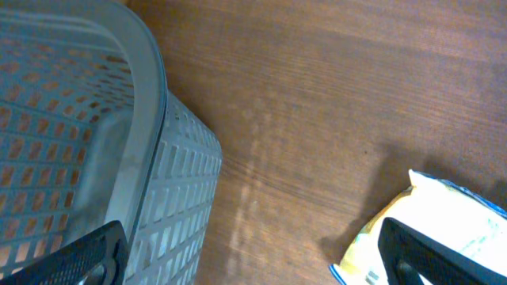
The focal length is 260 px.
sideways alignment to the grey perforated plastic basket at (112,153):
Left by 24.3 cm.
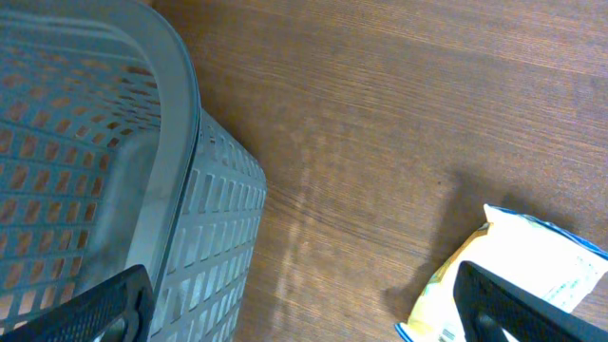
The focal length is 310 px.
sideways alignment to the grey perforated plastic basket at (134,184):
Left by 24.4 cm.
